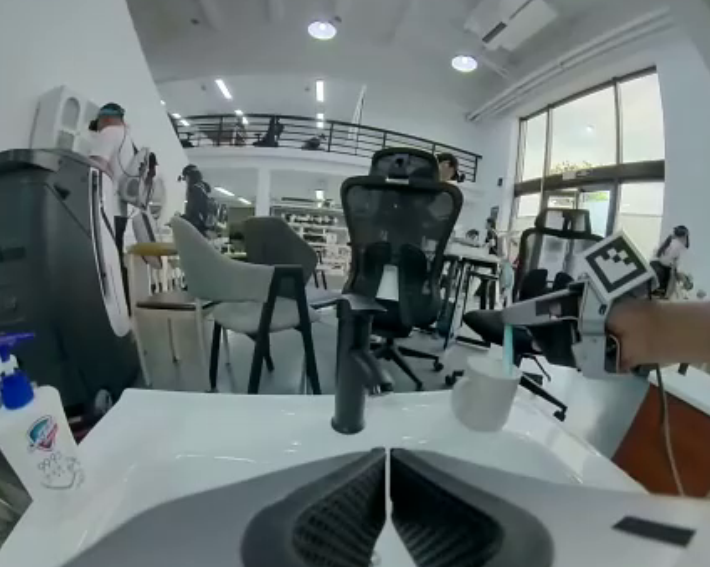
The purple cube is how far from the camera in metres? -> not visible
